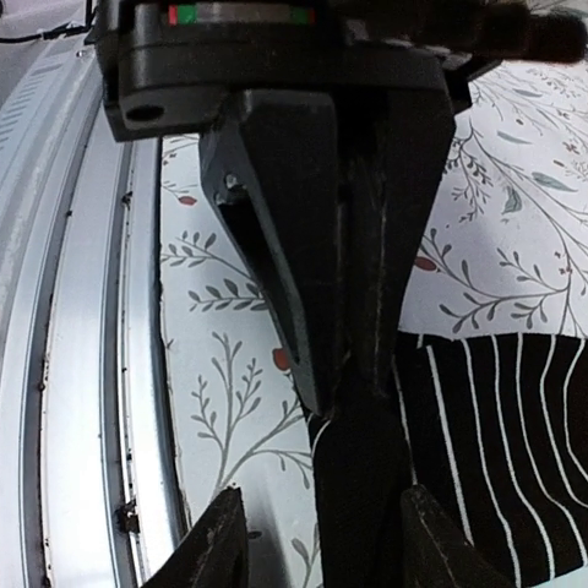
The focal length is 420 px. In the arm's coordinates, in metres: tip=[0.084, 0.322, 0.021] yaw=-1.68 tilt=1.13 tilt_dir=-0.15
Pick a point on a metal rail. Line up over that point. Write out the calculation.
Metal rail: pixel (71, 369)
Going straight down, the gripper lands at: (322, 504)
Error right in the image ≈ -0.082 m
Error up in the image ≈ 0.040 m
Image right, in the arm's axes = (cos(yaw), sin(yaw)) = (cos(-1.68), sin(-1.68)) = (-0.109, -0.994)
Image up, in the arm's axes = (-sin(yaw), cos(yaw)) = (0.994, -0.109)
Move = error right · image right + error up · image up = -0.082 · (-0.109, -0.994) + 0.040 · (0.994, -0.109) = (0.049, 0.077) m
Goal = tip + move = (0.084, 0.322) + (0.049, 0.077) = (0.133, 0.399) m
Distance to move = √(0.049² + 0.077²) = 0.091 m
Lined up to begin with (within 0.02 m)? 0.091 ≥ 0.02, so no
